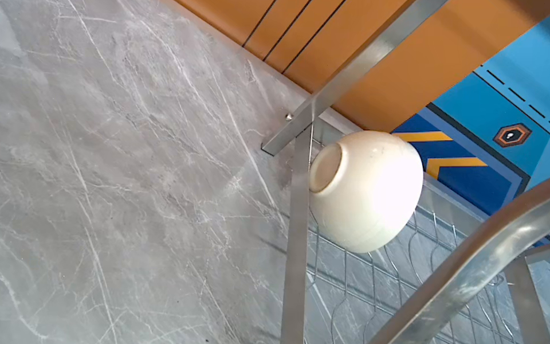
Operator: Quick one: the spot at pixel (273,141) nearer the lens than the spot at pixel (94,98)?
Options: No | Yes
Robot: No
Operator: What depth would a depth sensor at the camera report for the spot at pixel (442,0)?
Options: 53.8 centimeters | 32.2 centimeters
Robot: 32.2 centimeters
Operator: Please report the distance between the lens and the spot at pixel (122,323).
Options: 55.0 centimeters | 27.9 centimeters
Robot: 27.9 centimeters
